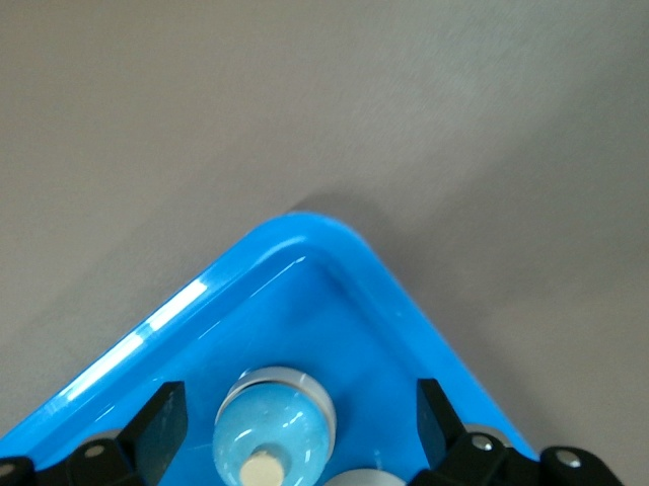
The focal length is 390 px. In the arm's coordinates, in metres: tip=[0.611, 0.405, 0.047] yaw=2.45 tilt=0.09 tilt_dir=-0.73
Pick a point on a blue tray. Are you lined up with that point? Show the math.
Blue tray: at (300, 298)
Where the gripper would land: (313, 345)
Offset right in the picture ≈ -0.006 m
Offset up in the picture ≈ 0.026 m
Picture right, in the arm's axes = (cos(yaw), sin(yaw)) = (cos(2.45), sin(2.45)) = (-0.770, 0.638)
Picture up, in the arm's axes = (-sin(yaw), cos(yaw)) = (-0.638, -0.770)
Move = offset right · picture right + offset up · picture up = -0.006 · (-0.770, 0.638) + 0.026 · (-0.638, -0.770) = (-0.012, -0.024) m
Target = tip + move = (0.611, 0.405) + (-0.012, -0.024) = (0.599, 0.381) m
Distance to move = √((-0.012)² + (-0.024)²) = 0.027 m
Lined up (within 0.02 m)? 0.027 ≥ 0.02, so no
